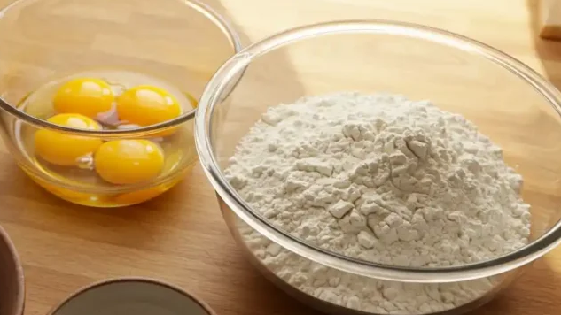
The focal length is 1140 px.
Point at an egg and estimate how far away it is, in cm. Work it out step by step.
Position in the image: (128, 161)
Opposite edges: (94, 163), (164, 159)
Size in the image = √((164 − 94)² + (163 − 159)²) = 70 px
Real size ≈ 4.0 cm
Depth = focal length × real size / size in the image = 1140 × 4.0 / 70 = 65.1 cm
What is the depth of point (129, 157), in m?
0.648
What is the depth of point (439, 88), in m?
0.685
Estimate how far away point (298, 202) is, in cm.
58.9
